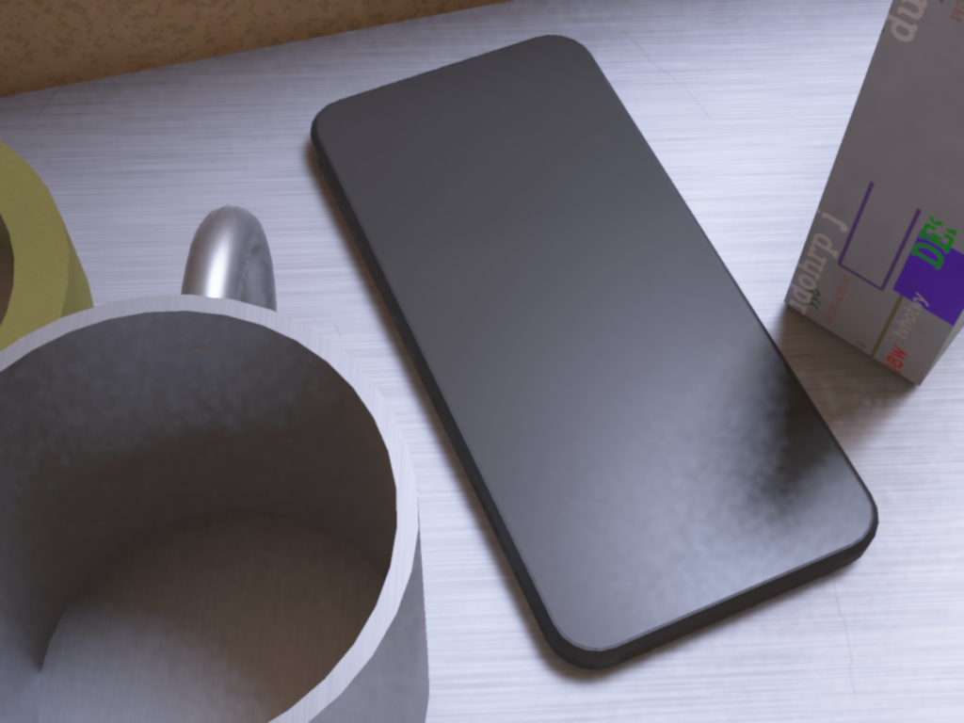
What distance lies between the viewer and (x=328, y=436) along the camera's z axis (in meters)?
0.24

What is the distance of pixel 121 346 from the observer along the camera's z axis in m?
0.22

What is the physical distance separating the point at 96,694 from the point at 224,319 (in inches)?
3.44

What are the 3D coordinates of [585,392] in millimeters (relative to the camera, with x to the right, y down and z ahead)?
(22, 6, 290)

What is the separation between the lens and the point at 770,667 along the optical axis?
0.27m

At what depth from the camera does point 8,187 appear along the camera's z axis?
29.6 cm

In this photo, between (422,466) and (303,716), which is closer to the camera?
(303,716)

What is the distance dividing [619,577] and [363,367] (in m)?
0.07

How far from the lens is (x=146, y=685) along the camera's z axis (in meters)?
0.26

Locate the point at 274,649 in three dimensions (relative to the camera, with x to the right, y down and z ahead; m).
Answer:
(-0.040, 0.055, 0.265)

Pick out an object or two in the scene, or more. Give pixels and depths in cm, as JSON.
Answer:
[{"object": "mug", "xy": [204, 513], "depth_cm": 27.9}]

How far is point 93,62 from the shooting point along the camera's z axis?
0.34 metres

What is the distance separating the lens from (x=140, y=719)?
0.846 ft

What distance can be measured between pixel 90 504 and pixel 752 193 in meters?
0.17

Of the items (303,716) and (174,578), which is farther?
(174,578)

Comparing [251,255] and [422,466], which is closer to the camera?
[251,255]

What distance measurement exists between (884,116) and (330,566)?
0.444 feet

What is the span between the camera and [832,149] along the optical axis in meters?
0.34
